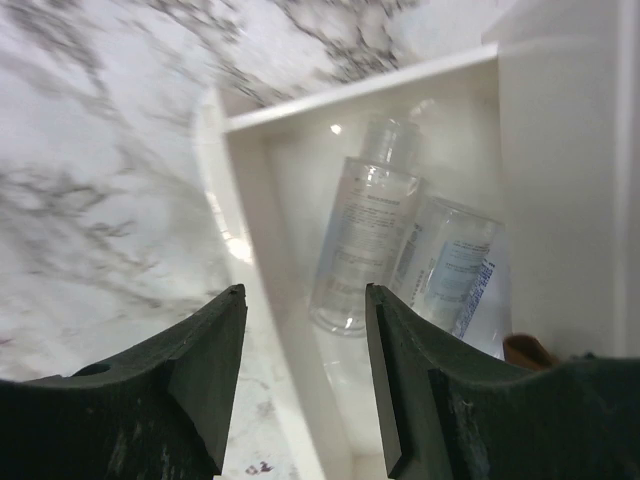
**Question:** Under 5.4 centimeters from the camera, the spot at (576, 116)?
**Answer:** Nope.

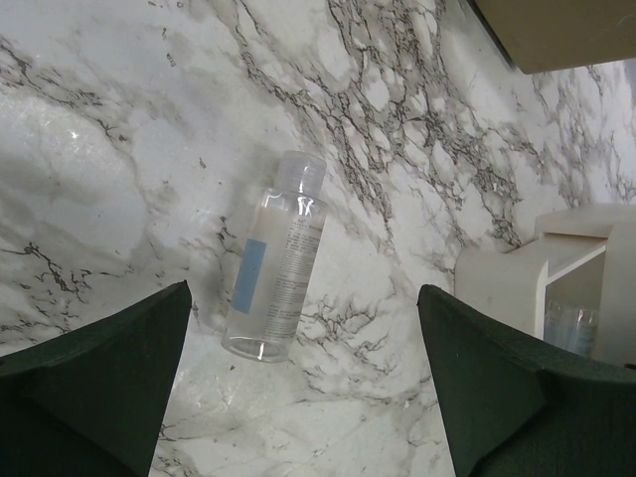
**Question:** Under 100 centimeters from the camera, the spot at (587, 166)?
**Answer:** Yep.

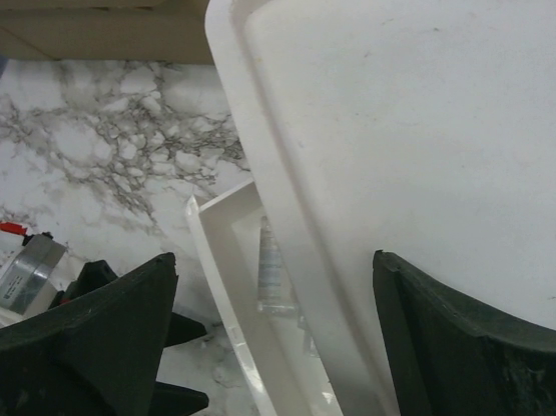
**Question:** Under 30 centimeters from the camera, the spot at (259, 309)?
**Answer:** Nope.

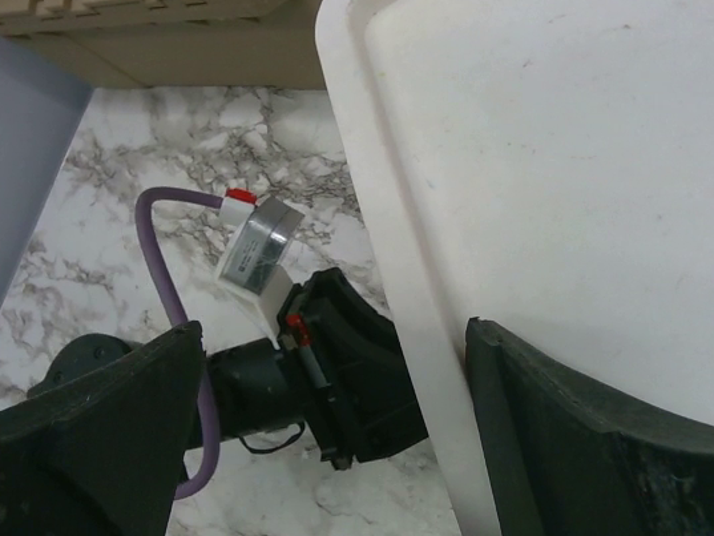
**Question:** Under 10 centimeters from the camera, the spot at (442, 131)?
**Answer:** Nope.

